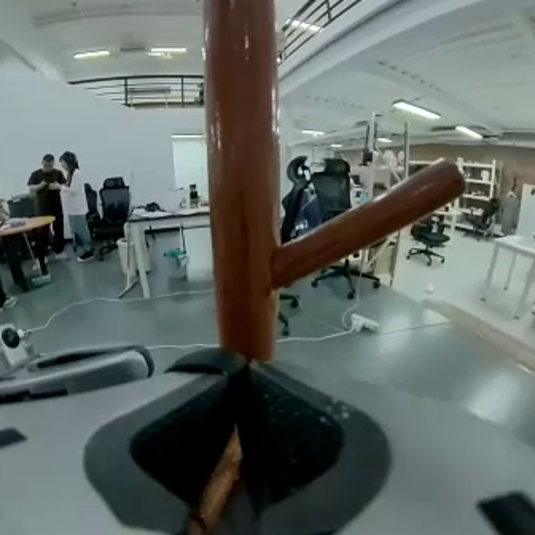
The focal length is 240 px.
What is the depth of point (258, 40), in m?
0.097
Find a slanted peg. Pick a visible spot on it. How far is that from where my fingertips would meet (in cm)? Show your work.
Where the fingertips would meet: pixel (224, 357), depth ~ 10.7 cm
Slanted peg: pixel (360, 231), depth ~ 8.7 cm
Ahead = object depth - fingertip depth = 8.7 - 10.7 = -2.0 cm
Right of the fingertips ~ 5.4 cm
Down from the fingertips ~ -5.8 cm
Straight-line distance = sqrt(ahead**2 + right**2 + down**2) = sqrt((-2.0)**2 + 5.4**2 + (-5.8)**2) = 8.2 cm
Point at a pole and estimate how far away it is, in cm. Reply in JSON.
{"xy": [241, 109], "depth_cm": 10.1}
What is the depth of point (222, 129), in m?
0.106
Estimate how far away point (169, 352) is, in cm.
145.9
